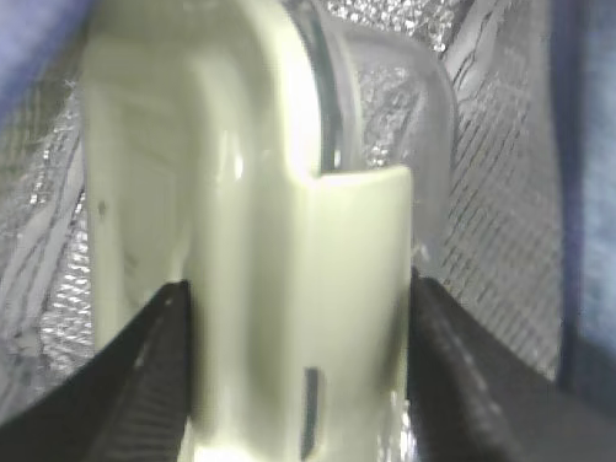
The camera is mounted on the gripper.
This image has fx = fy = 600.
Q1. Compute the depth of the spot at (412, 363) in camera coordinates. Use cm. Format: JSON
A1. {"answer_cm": 10.4}

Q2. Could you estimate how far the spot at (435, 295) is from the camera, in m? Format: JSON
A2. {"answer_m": 0.106}

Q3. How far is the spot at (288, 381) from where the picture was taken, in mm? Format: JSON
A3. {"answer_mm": 96}

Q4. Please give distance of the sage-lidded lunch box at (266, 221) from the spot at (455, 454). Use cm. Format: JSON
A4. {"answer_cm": 4.1}

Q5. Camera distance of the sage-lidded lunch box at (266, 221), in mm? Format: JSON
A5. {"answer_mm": 93}

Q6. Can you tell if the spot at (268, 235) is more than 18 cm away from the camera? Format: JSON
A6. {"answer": false}

